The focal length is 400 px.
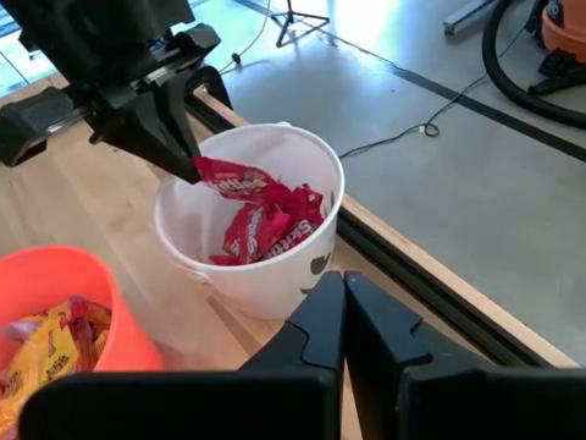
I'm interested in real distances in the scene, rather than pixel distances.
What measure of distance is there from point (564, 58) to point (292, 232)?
2.089m

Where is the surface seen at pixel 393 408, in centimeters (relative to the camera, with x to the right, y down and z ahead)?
(1.6, 3.0, 6.3)

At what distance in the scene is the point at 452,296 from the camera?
1.076ft

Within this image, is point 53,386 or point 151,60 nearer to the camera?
point 53,386

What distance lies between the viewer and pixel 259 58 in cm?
234.1

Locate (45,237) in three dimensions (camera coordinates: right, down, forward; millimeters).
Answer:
(-285, 20, 466)

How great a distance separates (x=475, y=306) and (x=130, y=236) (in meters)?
0.358

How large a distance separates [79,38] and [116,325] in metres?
0.181

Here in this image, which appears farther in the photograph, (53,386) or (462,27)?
(462,27)

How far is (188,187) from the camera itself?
0.340m

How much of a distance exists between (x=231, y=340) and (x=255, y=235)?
100mm

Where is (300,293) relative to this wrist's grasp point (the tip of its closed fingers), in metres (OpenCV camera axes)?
(-0.008, 0.042, 0.215)

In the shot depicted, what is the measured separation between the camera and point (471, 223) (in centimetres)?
140.5

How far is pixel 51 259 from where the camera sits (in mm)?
302

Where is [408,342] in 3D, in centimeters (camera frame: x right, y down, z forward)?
(1.9, 2.1, 6.6)

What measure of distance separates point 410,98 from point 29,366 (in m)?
1.913

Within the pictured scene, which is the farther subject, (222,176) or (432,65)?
(432,65)

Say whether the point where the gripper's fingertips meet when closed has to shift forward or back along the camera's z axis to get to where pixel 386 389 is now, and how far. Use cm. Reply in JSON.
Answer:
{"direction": "back", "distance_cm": 4.2}

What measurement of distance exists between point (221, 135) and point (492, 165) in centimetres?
149.7

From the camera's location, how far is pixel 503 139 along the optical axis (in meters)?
1.633

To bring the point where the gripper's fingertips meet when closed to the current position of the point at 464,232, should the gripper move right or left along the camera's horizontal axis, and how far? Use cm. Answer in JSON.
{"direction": "right", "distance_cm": 59.8}

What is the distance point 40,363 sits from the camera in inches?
11.42

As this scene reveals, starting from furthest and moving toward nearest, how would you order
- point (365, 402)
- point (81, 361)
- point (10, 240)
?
point (10, 240)
point (81, 361)
point (365, 402)

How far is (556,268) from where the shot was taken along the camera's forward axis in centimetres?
124.7

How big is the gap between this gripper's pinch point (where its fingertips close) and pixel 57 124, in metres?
0.204

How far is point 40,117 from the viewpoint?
0.220 meters

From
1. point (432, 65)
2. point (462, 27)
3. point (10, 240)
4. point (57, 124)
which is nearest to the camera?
point (57, 124)
